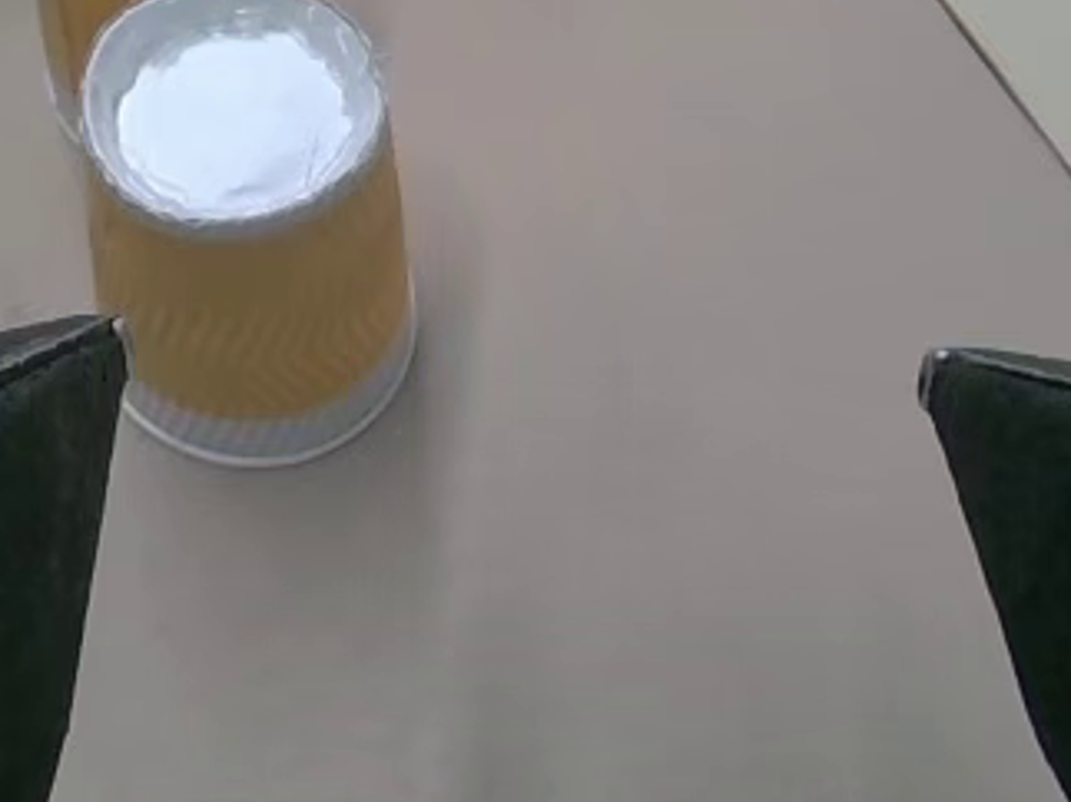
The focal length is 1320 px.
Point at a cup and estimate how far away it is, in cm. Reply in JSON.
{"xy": [243, 200], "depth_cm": 20.6}
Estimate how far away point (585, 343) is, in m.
0.299
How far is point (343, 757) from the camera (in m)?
0.251
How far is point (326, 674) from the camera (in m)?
0.258
